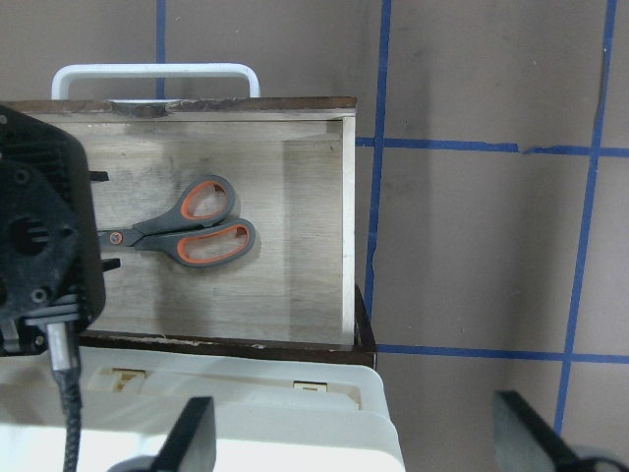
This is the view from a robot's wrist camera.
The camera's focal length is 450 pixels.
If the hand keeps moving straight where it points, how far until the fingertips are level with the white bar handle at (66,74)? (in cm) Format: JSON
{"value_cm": 25.9}
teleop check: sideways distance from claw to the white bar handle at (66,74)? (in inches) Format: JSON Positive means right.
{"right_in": -9.2}
